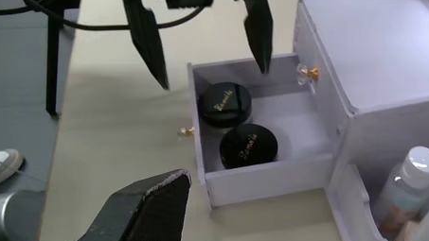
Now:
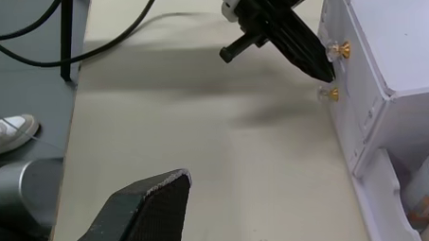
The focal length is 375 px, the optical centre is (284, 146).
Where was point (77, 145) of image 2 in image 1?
[60, 172]
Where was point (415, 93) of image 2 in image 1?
[376, 109]
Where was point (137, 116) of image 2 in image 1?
[119, 143]
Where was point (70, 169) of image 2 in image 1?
[53, 196]
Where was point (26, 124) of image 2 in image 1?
[10, 158]
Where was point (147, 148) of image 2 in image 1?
[129, 173]
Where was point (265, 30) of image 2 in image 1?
moved
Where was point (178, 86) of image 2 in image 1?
[159, 113]
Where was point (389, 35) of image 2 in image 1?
[352, 58]
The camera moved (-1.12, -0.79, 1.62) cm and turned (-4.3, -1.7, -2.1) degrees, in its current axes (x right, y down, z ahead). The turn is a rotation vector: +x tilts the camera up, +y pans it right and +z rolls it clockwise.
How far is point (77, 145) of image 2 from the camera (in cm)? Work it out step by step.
Same point in image 1: (60, 172)
Lens distortion: small
With the camera's turn undone = (60, 172) rotated by (4.3, 1.7, 2.1) degrees = (75, 136)
Shift in y = 136 - 145 = -9 px, too small to triangulate
Depth: about 33.9 cm
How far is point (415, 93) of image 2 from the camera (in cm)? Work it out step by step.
Same point in image 1: (376, 109)
Lens distortion: small
With the camera's turn undone = (376, 109) rotated by (4.3, 1.7, 2.1) degrees = (391, 84)
Shift in x = 391 - 415 = -24 px
Pixels from centre = 391 - 284 = 107 px
Depth = (focal length * move right - pixels from centre * move ahead) / shift = (375 * (-1.12) - 107 * 1.62) / (-24) = (-420 - 173.34) / (-24) = -593.34 / (-24) = 24.7 cm
